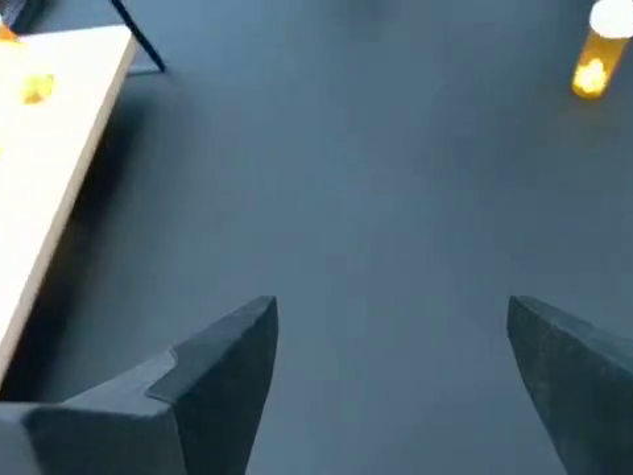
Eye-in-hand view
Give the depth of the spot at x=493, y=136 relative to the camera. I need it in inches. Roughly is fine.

Looks like 12 inches.

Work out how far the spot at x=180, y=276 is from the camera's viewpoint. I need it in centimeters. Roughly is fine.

32 centimeters from the camera.

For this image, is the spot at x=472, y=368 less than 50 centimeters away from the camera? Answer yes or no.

Yes.

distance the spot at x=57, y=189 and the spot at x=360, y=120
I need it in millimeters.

My estimate is 234 millimeters.

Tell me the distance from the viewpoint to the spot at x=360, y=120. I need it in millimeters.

Close to 345 millimeters.

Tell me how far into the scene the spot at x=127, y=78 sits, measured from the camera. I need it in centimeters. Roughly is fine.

About 44 centimeters from the camera.

